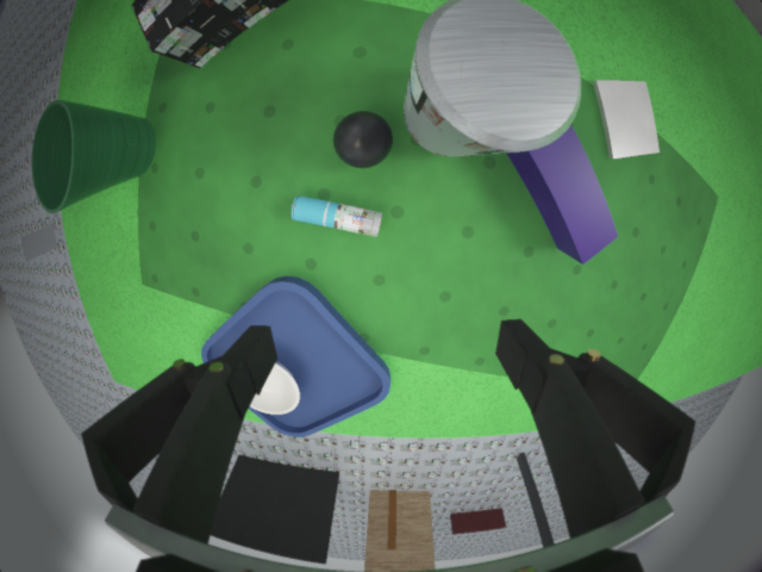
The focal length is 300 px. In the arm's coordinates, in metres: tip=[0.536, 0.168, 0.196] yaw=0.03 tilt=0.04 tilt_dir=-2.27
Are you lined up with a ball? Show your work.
Ball: pixel (362, 140)
Spot straight below the gripper: (389, 245)
Error right in the picture ≈ -0.014 m
Error up in the picture ≈ 0.078 m
Picture right, in the arm's axes = (cos(yaw), sin(yaw)) = (cos(0.03), sin(0.03)) = (1.000, 0.030)
Picture up, in the arm's axes = (-sin(yaw), cos(yaw)) = (-0.030, 1.000)
Move = error right * picture right + error up * picture up = -0.014 * (1.000, 0.030) + 0.078 * (-0.030, 1.000) = (-0.016, 0.078) m
New position = tip + move = (0.536, 0.168) + (-0.016, 0.078) = (0.520, 0.246) m
Distance to move = sqrt((-0.016)^2 + 0.078^2) = 0.080 m
Lined up (within 0.02 m)? 0.080 >= 0.02, so no
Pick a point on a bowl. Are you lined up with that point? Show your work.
Bowl: pixel (278, 392)
Spot straight below the gripper: (389, 245)
Error right in the picture ≈ -0.120 m
Error up in the picture ≈ -0.152 m
Picture right, in the arm's axes = (cos(yaw), sin(yaw)) = (cos(0.03), sin(0.03)) = (1.000, 0.030)
Picture up, in the arm's axes = (-sin(yaw), cos(yaw)) = (-0.030, 1.000)
Move = error right * picture right + error up * picture up = -0.120 * (1.000, 0.030) + (-0.152) * (-0.030, 1.000) = (-0.115, -0.156) m
New position = tip + move = (0.536, 0.168) + (-0.115, -0.156) = (0.421, 0.012) m
Distance to move = sqrt((-0.115)^2 + (-0.156)^2) = 0.194 m
Lined up (within 0.02 m)? 0.194 >= 0.02, so no
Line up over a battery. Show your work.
Battery: pixel (336, 216)
Spot straight below the gripper: (389, 245)
Error right in the picture ≈ -0.037 m
Error up in the picture ≈ 0.027 m
Picture right, in the arm's axes = (cos(yaw), sin(yaw)) = (cos(0.03), sin(0.03)) = (1.000, 0.030)
Picture up, in the arm's axes = (-sin(yaw), cos(yaw)) = (-0.030, 1.000)
Move = error right * picture right + error up * picture up = -0.037 * (1.000, 0.030) + 0.027 * (-0.030, 1.000) = (-0.038, 0.026) m
New position = tip + move = (0.536, 0.168) + (-0.038, 0.026) = (0.498, 0.194) m
Distance to move = sqrt((-0.038)^2 + 0.026^2) = 0.046 m
Lined up before moving (within 0.02 m)? 0.046 >= 0.02, so no
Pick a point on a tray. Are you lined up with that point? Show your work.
Tray: pixel (310, 355)
Spot straight below the gripper: (389, 245)
Error right in the picture ≈ -0.077 m
Error up in the picture ≈ -0.104 m
Picture right, in the arm's axes = (cos(yaw), sin(yaw)) = (cos(0.03), sin(0.03)) = (1.000, 0.030)
Picture up, in the arm's axes = (-sin(yaw), cos(yaw)) = (-0.030, 1.000)
Move = error right * picture right + error up * picture up = -0.077 * (1.000, 0.030) + (-0.104) * (-0.030, 1.000) = (-0.074, -0.106) m
New position = tip + move = (0.536, 0.168) + (-0.074, -0.106) = (0.462, 0.062) m
Distance to move = sqrt((-0.074)^2 + (-0.106)^2) = 0.129 m
Lined up (within 0.02 m)? 0.129 >= 0.02, so no
